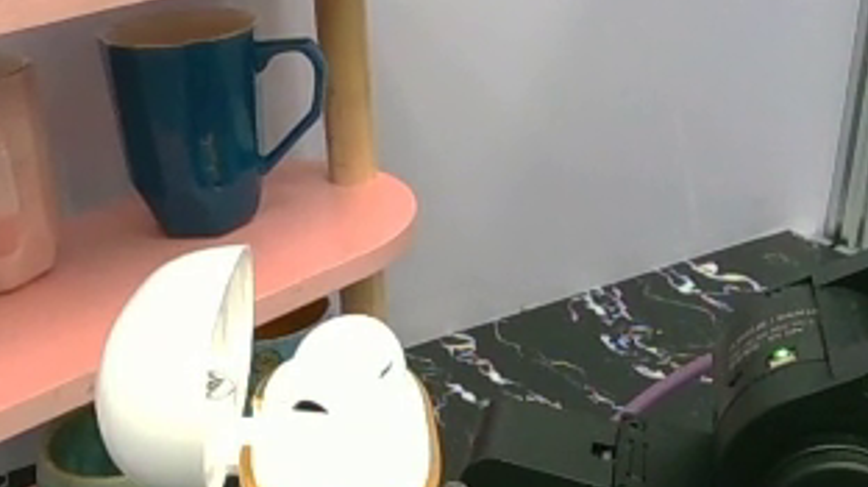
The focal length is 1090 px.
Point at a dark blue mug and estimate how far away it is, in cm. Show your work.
Position in the image: (182, 70)
Edge pixels: (204, 10), (246, 220)
Size in the image = √((246 − 204)² + (220 − 10)²) = 214 px
True size ≈ 11.5 cm
Depth = focal length × true size ÷ size in the image = 1090 × 11.5 ÷ 214 = 58.6 cm
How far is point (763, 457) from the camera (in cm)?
28.2
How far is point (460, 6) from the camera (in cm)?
77.0
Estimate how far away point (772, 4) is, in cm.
90.2
